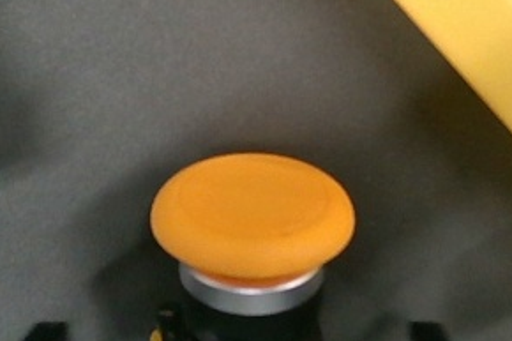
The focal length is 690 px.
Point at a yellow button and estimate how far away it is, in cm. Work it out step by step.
Position in the image: (248, 216)
Opposite edges: (150, 218), (353, 218)
Span in pixels = 353 - 150 = 203 px
Physical span ≈ 3.9 cm
Depth = focal length × physical span / span in pixels = 690 × 3.9 / 203 = 13.3 cm
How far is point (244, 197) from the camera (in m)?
0.13
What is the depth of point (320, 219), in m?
0.13
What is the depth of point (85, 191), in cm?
15.1
